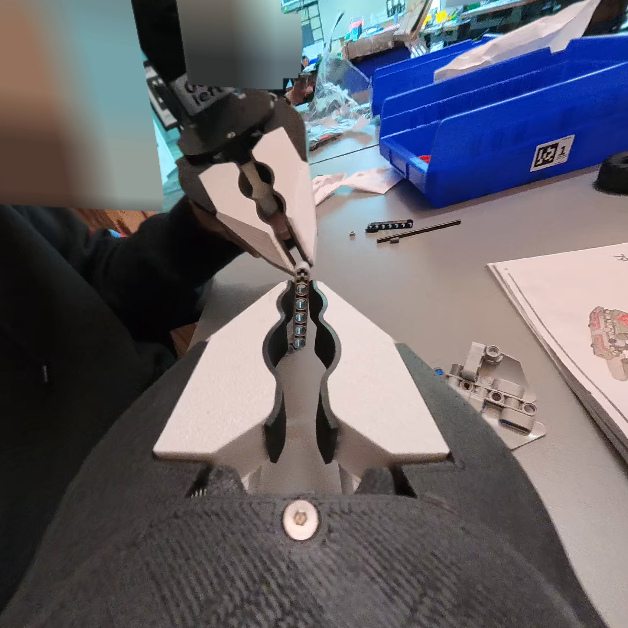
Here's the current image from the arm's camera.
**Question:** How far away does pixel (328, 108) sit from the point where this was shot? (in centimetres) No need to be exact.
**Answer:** Roughly 82 centimetres.

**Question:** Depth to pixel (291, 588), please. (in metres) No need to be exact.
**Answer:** Roughly 0.04 metres.

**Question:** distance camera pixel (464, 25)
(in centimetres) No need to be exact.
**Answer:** Roughly 299 centimetres.

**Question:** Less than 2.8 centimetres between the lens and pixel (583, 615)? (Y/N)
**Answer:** N.

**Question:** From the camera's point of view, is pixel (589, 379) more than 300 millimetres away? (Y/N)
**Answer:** N.

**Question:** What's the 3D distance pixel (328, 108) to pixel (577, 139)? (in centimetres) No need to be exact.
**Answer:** Roughly 65 centimetres.

